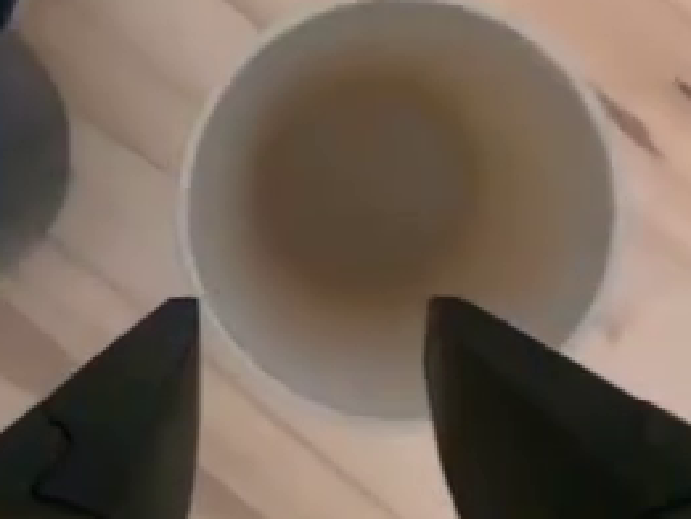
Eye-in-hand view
Input: Of point (x=337, y=507) and point (x=154, y=475), which sits deeper in the scene? Tell me briefly.
Output: It's point (x=337, y=507).
Input: In the actual world, the tan cup near (x=398, y=205) is how far from point (x=575, y=194)? Tell me briefly.
Output: Around 0.085m, point to point.
Input: Camera distance of the tan cup near (x=398, y=205)? Tell me briefly.
Output: Roughly 0.264m from the viewpoint.
